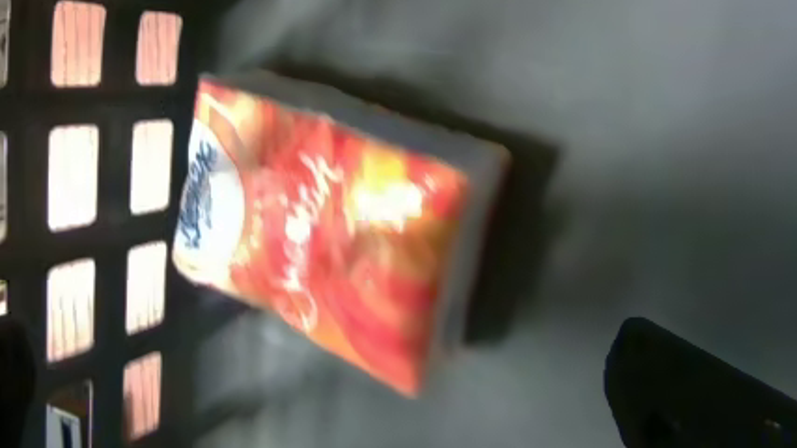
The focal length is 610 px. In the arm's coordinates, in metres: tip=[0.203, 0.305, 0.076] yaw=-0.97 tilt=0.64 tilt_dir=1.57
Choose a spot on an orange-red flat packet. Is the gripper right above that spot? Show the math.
Orange-red flat packet: pixel (338, 251)
Spot straight below the gripper: (393, 292)
Offset right in the image: about -0.013 m
Offset up in the image: about 0.006 m
Image right, in the arm's axes = (cos(yaw), sin(yaw)) = (cos(-0.97), sin(-0.97)) = (0.565, -0.825)
Image up, in the arm's axes = (-sin(yaw), cos(yaw)) = (0.825, 0.565)
Move = offset right * image right + offset up * image up = -0.013 * (0.565, -0.825) + 0.006 * (0.825, 0.565) = (-0.002, 0.014) m
Target = tip + move = (0.203, 0.305) + (-0.002, 0.014) = (0.201, 0.319) m
Length of the move = sqrt((-0.002)^2 + 0.014^2) = 0.014 m
Lined up (within 0.02 m)? 0.014 < 0.02, so yes
